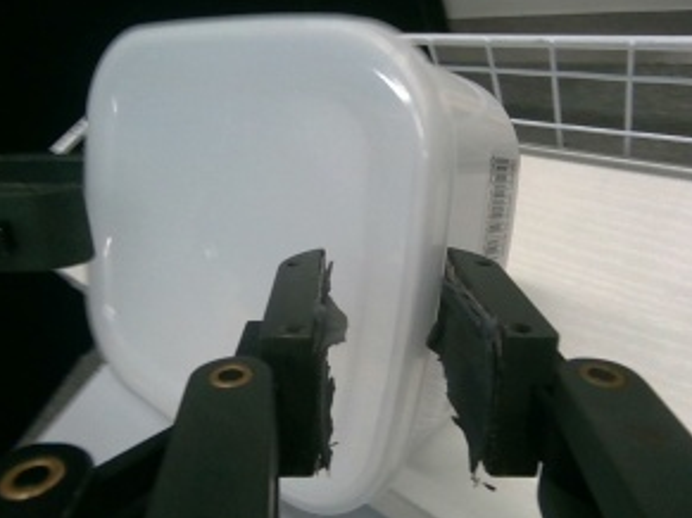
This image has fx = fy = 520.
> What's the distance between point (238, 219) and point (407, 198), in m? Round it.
0.07 m
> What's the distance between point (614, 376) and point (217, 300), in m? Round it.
0.13 m
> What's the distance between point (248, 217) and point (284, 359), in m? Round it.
0.09 m
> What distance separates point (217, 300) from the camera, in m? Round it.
0.17 m
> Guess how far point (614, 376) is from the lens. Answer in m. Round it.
0.07 m
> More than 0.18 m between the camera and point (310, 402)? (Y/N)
N
